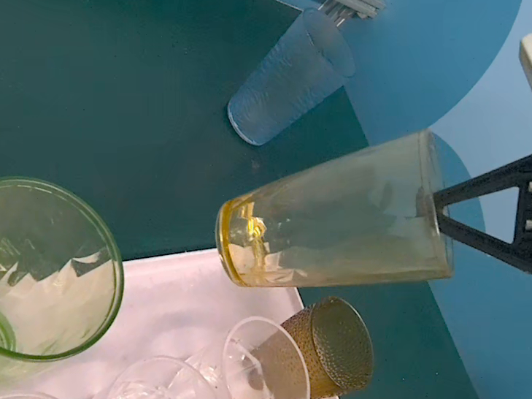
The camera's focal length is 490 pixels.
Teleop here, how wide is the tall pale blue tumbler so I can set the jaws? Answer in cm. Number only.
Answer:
7.4
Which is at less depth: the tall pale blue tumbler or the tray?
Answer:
tray
